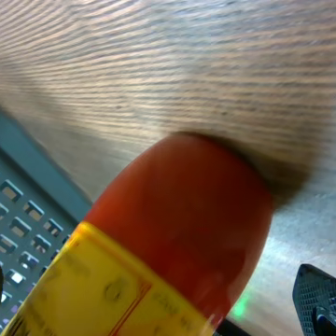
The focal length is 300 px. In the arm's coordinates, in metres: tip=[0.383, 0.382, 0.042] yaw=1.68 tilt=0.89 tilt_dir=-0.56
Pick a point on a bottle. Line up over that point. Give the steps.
Bottle: pixel (170, 234)
Where the gripper would land: (232, 164)
Gap right in the image ≈ -0.001 m
Gap up in the image ≈ 0.017 m (measured in the arm's xy plane; from this camera angle, the point appears below the landing spot)
Image right, in the arm's axes = (cos(yaw), sin(yaw)) = (cos(1.68), sin(1.68)) = (-0.109, 0.994)
Image up, in the arm's axes = (-sin(yaw), cos(yaw)) = (-0.994, -0.109)
Move = gap right × image right + gap up × image up = -0.001 × (-0.109, 0.994) + 0.017 × (-0.994, -0.109) = (-0.017, -0.003) m
Target = tip + move = (0.383, 0.382) + (-0.017, -0.003) = (0.366, 0.379) m
Length of the move = √((-0.017)² + (-0.003)²) = 0.017 m
Lined up before moving (within 0.02 m)? 0.017 < 0.02, so yes
